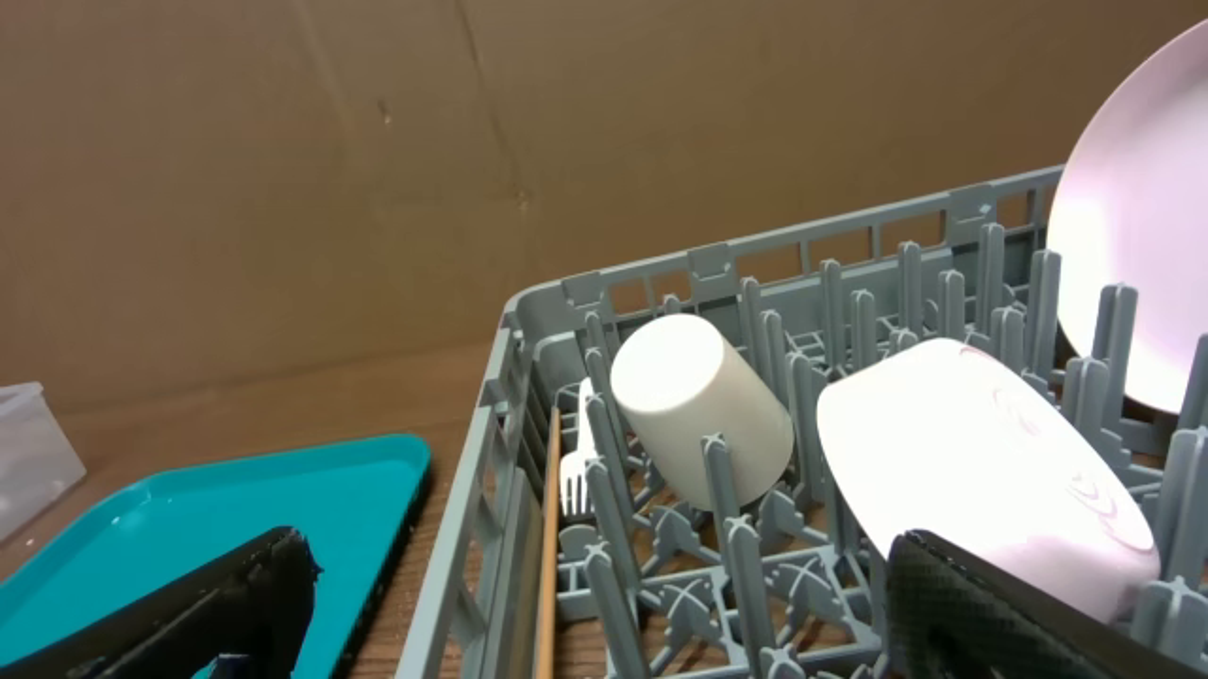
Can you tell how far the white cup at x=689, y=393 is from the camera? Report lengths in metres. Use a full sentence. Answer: In this image, the depth of the white cup at x=689, y=393 is roughly 0.275 metres.
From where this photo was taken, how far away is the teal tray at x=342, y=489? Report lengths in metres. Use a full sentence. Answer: Seen from the camera, the teal tray at x=342, y=489 lies at a depth of 0.461 metres.
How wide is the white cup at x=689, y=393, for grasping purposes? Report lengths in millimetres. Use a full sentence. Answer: To fit around the white cup at x=689, y=393, the fingers should spread 65 millimetres.
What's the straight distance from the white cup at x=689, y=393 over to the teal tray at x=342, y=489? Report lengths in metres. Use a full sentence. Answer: In the real scene, the white cup at x=689, y=393 and the teal tray at x=342, y=489 are separated by 0.312 metres, point to point.
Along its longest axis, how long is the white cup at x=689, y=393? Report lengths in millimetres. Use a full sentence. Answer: In the real world, the longest dimension of the white cup at x=689, y=393 is about 104 millimetres.
